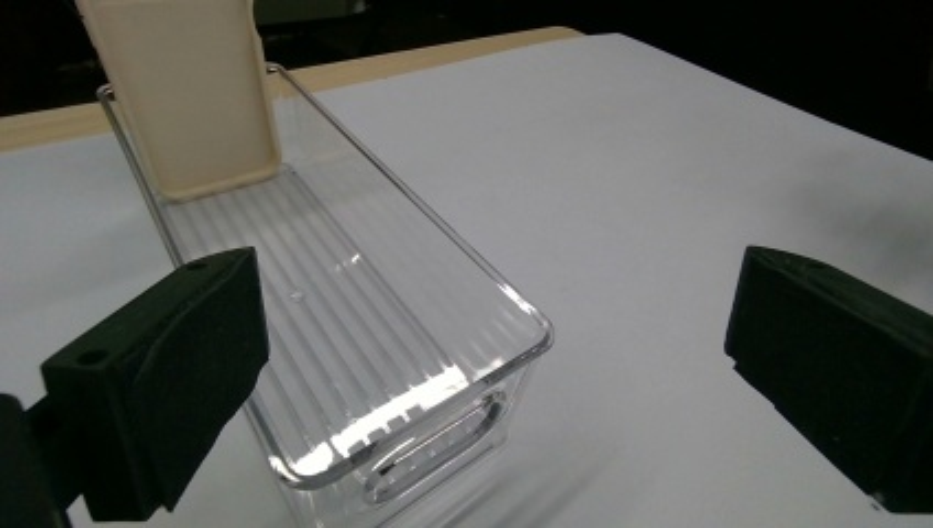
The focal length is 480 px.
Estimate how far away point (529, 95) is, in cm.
48.4
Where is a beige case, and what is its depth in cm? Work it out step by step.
Pixel: (179, 49)
Edge pixels: (119, 102), (263, 72)
Span in the image = sqrt((263 - 119)**2 + (102 - 72)**2) = 147 px
True span ~ 7.8 cm
Depth = focal length * true span / span in the image = 480 * 7.8 / 147 = 25.5 cm
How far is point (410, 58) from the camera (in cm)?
56.9
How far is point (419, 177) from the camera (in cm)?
35.7
